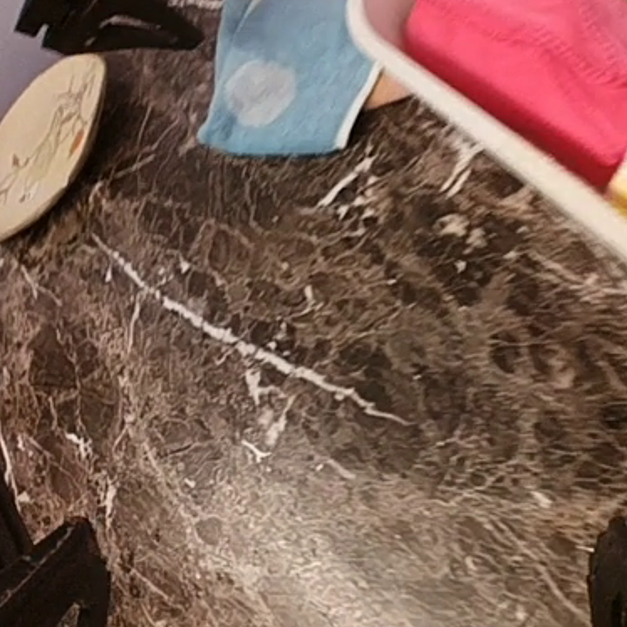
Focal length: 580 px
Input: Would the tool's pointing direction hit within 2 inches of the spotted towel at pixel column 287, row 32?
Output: No
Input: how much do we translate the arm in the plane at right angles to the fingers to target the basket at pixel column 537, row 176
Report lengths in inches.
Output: 2.5 inches right and 1.4 inches up
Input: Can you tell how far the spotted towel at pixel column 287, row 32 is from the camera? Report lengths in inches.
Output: 13.5 inches
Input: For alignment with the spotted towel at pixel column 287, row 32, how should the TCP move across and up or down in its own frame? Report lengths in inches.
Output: 1.5 inches left and 2.9 inches up
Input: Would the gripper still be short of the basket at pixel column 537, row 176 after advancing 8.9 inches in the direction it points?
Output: No
